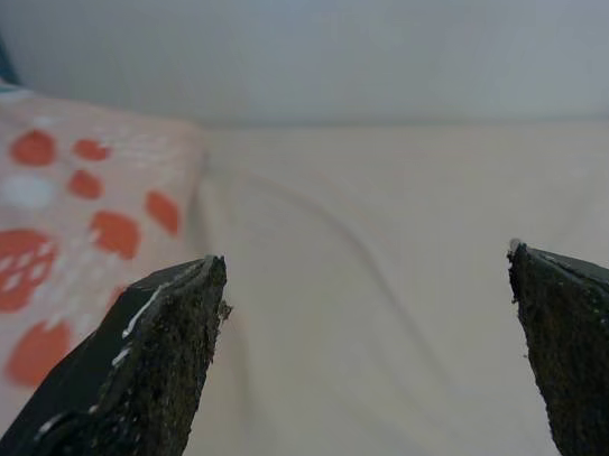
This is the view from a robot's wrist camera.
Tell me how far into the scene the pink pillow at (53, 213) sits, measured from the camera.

18.3 in.

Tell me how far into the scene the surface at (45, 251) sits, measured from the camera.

16.9 in.

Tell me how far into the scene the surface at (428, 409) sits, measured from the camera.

17.1 in.

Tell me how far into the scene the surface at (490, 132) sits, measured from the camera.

36.2 in.

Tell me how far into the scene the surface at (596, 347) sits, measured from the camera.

2.8 in.

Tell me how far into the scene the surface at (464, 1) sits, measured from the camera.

33.4 in.

